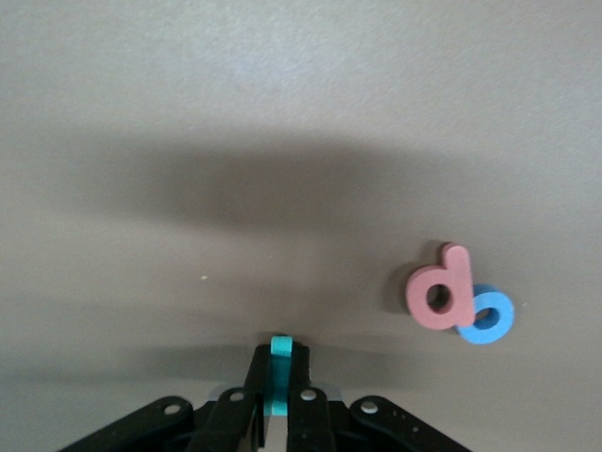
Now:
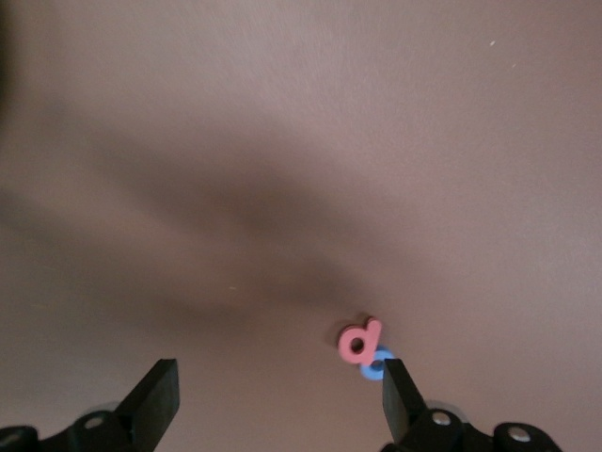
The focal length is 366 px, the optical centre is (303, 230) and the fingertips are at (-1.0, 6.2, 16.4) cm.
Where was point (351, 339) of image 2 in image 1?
[425, 290]
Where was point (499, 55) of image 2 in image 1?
out of view
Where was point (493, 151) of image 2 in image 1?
out of view
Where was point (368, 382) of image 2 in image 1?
[481, 351]
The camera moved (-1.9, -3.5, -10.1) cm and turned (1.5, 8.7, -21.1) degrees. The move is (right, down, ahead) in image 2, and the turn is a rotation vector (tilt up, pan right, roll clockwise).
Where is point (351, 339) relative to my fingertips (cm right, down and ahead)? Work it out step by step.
In image 1: (425, 290)
Lens distortion: small
Corrected for the turn = (425, 290) rotated by (-1.5, -8.7, 21.1) degrees = (337, 327)
Parallax in x = 337 - 351 = -14 px
Pixels from centre = 337 - 303 = 34 px
Depth = (focal length × move right - pixels from centre × move ahead) / parallax = (366 × (-1.9) - 34 × (-10.1)) / (-14) = (-695.4 - (-343.4)) / (-14) = -352 / (-14) = 25.1 cm
Right of the camera = (x - centre x) × depth / focal length = (351 - 303) × 25.1 / 366 = 3.3 cm
Down from the camera = (y - centre y) × depth / focal length = (339 - 230) × 25.1 / 366 = 7.5 cm
Offset = (right, down, depth) - fingertips = (3.3, 7.5, 25.1) - (-1.0, 6.2, 16.4) = (4.3, 1.3, 8.7) cm
Between the fingers? no
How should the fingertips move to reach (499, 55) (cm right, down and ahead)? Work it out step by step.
In image 1: out of view, so can't triangulate
Estimated depth ≈ 20.8 cm
Right of the camera ≈ 11.2 cm
Down from the camera ≈ -10.1 cm
Offset = (right, down, depth) - fingertips = (11.2, -10.1, 20.8) - (-1.0, 6.2, 16.4) = (12.2, -16.3, 4.4) cm
Between the fingers? no
